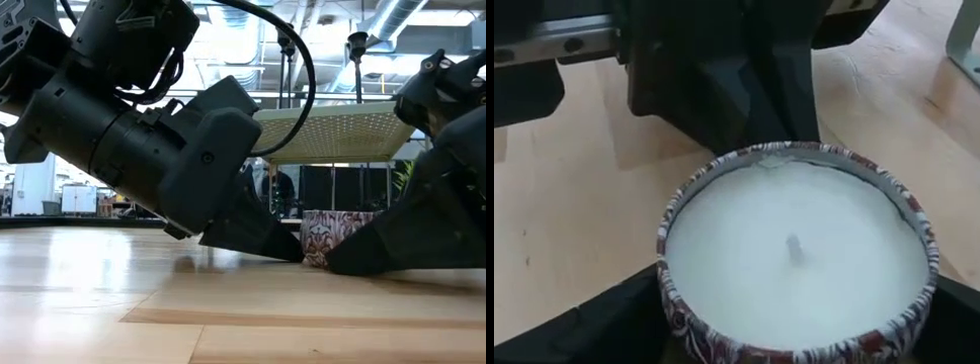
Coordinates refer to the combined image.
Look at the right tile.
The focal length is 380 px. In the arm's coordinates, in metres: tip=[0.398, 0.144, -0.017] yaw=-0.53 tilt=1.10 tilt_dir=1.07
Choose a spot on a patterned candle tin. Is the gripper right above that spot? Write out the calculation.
Patterned candle tin: pixel (796, 273)
Spot straight below the gripper: (789, 276)
Gap right in the image ≈ 0.001 m
Gap up in the image ≈ -0.011 m
Image right, in the arm's axes = (cos(yaw), sin(yaw)) = (cos(-0.53), sin(-0.53)) = (0.863, -0.506)
Image up, in the arm's axes = (-sin(yaw), cos(yaw)) = (0.506, 0.863)
Move = gap right * image right + gap up * image up = 0.001 * (0.863, -0.506) + (-0.011) * (0.506, 0.863) = (-0.005, -0.010) m
Goal = tip + move = (0.398, 0.144) + (-0.005, -0.010) = (0.393, 0.134) m
Length of the move = sqrt((-0.005)^2 + (-0.010)^2) = 0.011 m
Lined up (within 0.02 m)? 0.011 < 0.02, so yes
